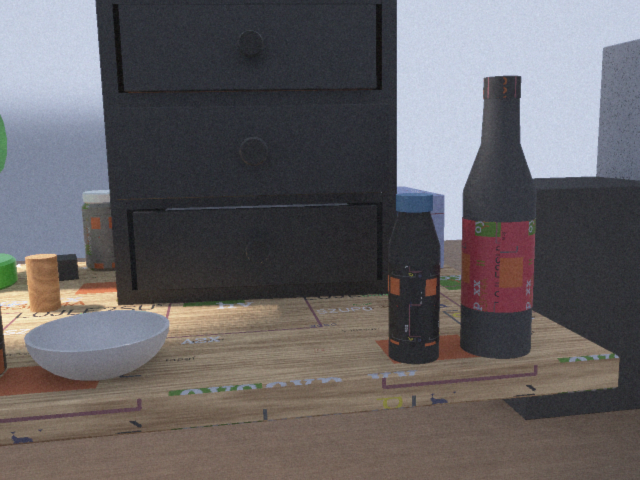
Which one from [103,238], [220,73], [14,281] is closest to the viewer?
[220,73]

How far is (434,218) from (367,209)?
185 mm

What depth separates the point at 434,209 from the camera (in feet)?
2.822

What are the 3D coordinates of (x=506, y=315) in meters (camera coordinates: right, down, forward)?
(0.154, 0.062, 0.513)

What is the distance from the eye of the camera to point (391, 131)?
0.710m

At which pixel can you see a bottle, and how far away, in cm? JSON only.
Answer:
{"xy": [498, 232], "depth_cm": 50.3}

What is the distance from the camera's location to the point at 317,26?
2.207 ft

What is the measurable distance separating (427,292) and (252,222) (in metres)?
0.263

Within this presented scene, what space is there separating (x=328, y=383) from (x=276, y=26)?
0.392 meters

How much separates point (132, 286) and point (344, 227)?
0.827ft

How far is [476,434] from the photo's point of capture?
1.951 meters

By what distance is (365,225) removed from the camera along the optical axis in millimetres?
713

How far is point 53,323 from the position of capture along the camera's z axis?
20.88 inches

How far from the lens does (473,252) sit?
1.698 feet

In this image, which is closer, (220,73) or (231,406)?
(231,406)

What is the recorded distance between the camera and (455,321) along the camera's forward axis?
0.626 m

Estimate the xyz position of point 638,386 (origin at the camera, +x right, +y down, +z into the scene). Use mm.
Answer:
(1070, 492, 2091)
